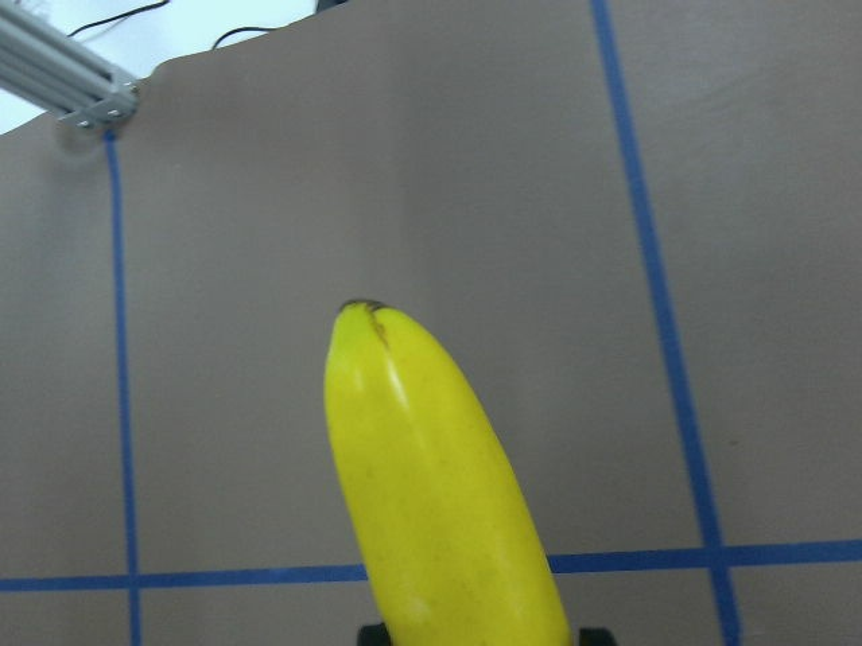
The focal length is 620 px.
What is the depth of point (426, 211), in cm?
41.2
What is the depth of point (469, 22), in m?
0.420
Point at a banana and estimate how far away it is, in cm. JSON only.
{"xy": [453, 555], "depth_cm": 13.3}
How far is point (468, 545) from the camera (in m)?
0.132
